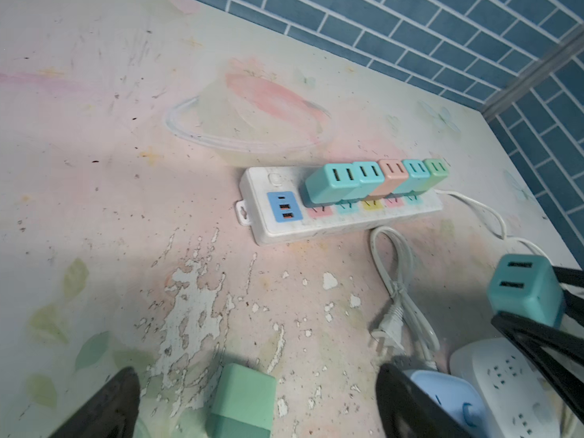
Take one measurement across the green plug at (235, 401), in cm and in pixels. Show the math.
Real size: about 4.7 cm
Opposite edges: (211, 399), (274, 405)
Size in pixels = sqrt((274 - 211)^2 + (405 - 399)^2) = 63 px
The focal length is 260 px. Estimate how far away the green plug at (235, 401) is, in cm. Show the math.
Distance = focal length * real size / size in pixels = 260 * 4.7 / 63 = 19.4 cm
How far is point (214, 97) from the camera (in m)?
0.366
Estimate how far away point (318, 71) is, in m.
0.507
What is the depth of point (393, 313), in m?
0.294
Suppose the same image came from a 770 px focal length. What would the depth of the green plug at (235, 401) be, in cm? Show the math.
Distance = focal length * real size / size in pixels = 770 * 4.7 / 63 = 57.4 cm
